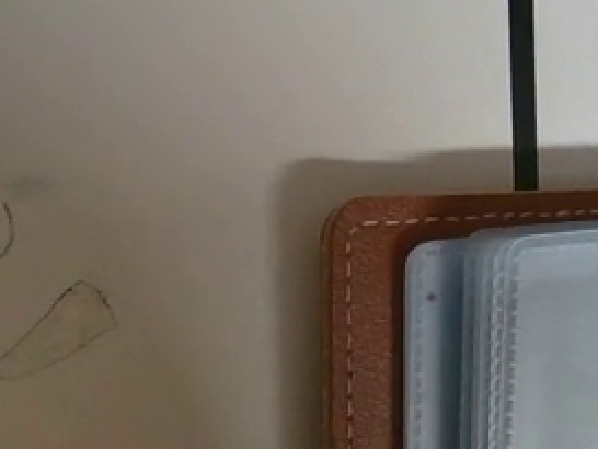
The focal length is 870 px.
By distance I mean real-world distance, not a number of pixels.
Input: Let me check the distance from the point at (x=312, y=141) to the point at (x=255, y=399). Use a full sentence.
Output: The estimated distance from the point at (x=255, y=399) to the point at (x=312, y=141) is 3.4 centimetres.
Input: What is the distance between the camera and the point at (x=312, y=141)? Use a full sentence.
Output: The depth at the point at (x=312, y=141) is 11.1 centimetres.
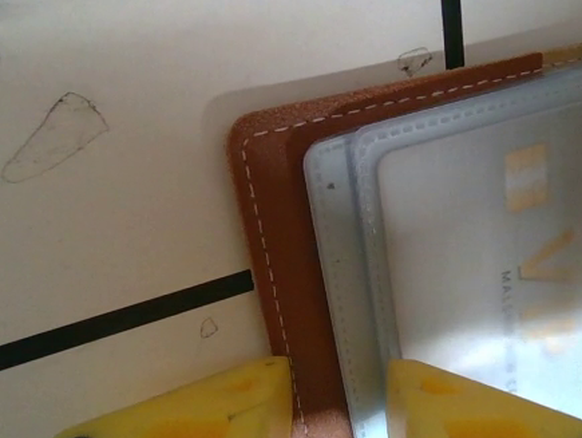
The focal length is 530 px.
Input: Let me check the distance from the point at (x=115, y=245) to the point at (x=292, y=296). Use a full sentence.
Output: The estimated distance from the point at (x=292, y=296) to the point at (x=115, y=245) is 2.9 centimetres.
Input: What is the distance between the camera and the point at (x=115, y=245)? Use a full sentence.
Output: The depth at the point at (x=115, y=245) is 8.1 centimetres.
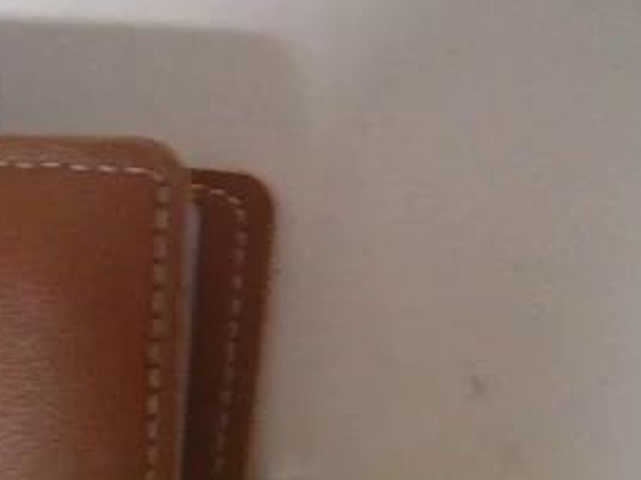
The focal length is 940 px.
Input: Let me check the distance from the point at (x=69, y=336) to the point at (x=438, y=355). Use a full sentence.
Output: The estimated distance from the point at (x=438, y=355) to the point at (x=69, y=336) is 4.7 centimetres.
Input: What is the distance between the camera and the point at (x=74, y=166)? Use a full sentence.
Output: The depth at the point at (x=74, y=166) is 10.0 centimetres.
